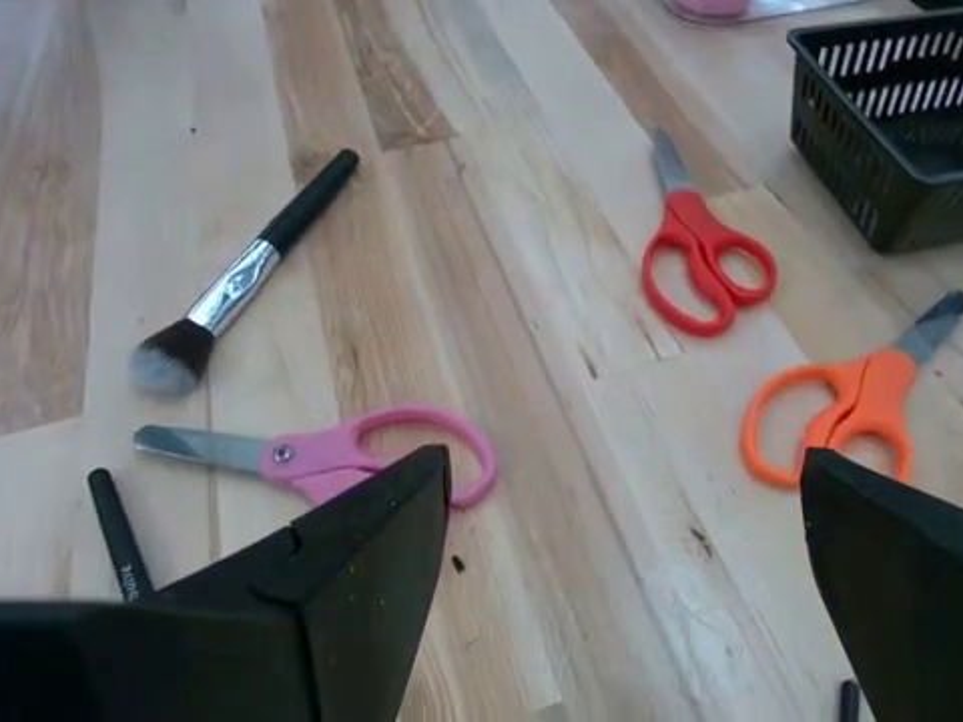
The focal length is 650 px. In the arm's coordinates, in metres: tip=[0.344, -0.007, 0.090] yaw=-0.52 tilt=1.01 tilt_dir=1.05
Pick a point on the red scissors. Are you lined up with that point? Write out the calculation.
Red scissors: at (703, 257)
Where the gripper would land if lowered vertically: (596, 642)
Offset right in the picture ~ 0.050 m
Offset up in the picture ~ 0.156 m
Picture right, in the arm's axes = (cos(yaw), sin(yaw)) = (cos(-0.52), sin(-0.52)) = (0.868, -0.497)
Picture up, in the arm's axes = (-sin(yaw), cos(yaw)) = (0.497, 0.868)
Move = offset right * picture right + offset up * picture up = 0.050 * (0.868, -0.497) + 0.156 * (0.497, 0.868) = (0.121, 0.111) m
New position = tip + move = (0.344, -0.007) + (0.121, 0.111) = (0.465, 0.104) m
Distance to move = sqrt(0.121**2 + 0.111**2) = 0.164 m
Lined up (within 0.02 m)? 0.164 >= 0.02, so no
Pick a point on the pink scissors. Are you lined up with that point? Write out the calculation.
Pink scissors: at (332, 454)
Where the gripper would land if lowered vertically: (596, 642)
Offset right in the picture ~ -0.089 m
Offset up in the picture ~ 0.059 m
Picture right, in the arm's axes = (cos(yaw), sin(yaw)) = (cos(-0.52), sin(-0.52)) = (0.868, -0.497)
Picture up, in the arm's axes = (-sin(yaw), cos(yaw)) = (0.497, 0.868)
Move = offset right * picture right + offset up * picture up = -0.089 * (0.868, -0.497) + 0.059 * (0.497, 0.868) = (-0.048, 0.095) m
New position = tip + move = (0.344, -0.007) + (-0.048, 0.095) = (0.296, 0.088) m
Distance to move = sqrt((-0.048)**2 + 0.095**2) = 0.106 m
Lined up (within 0.02 m)? 0.106 >= 0.02, so no
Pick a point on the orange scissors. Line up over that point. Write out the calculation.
Orange scissors: at (833, 402)
Where the gripper would land if lowered vertically: (596, 642)
Offset right in the picture ~ 0.091 m
Offset up in the picture ~ 0.086 m
Picture right, in the arm's axes = (cos(yaw), sin(yaw)) = (cos(-0.52), sin(-0.52)) = (0.868, -0.497)
Picture up, in the arm's axes = (-sin(yaw), cos(yaw)) = (0.497, 0.868)
Move = offset right * picture right + offset up * picture up = 0.091 * (0.868, -0.497) + 0.086 * (0.497, 0.868) = (0.122, 0.029) m
New position = tip + move = (0.344, -0.007) + (0.122, 0.029) = (0.466, 0.022) m
Distance to move = sqrt(0.122**2 + 0.029**2) = 0.125 m
Lined up before the move (within 0.02 m)? 0.125 >= 0.02, so no
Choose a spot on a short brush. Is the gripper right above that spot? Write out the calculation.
Short brush: at (241, 271)
Where the gripper would land if lowered vertically: (596, 642)
Offset right in the picture ~ -0.141 m
Offset up in the picture ~ 0.137 m
Picture right, in the arm's axes = (cos(yaw), sin(yaw)) = (cos(-0.52), sin(-0.52)) = (0.868, -0.497)
Picture up, in the arm's axes = (-sin(yaw), cos(yaw)) = (0.497, 0.868)
Move = offset right * picture right + offset up * picture up = -0.141 * (0.868, -0.497) + 0.137 * (0.497, 0.868) = (-0.054, 0.189) m
New position = tip + move = (0.344, -0.007) + (-0.054, 0.189) = (0.290, 0.182) m
Distance to move = sqrt((-0.054)**2 + 0.189**2) = 0.197 m
Lined up (within 0.02 m)? 0.197 >= 0.02, so no
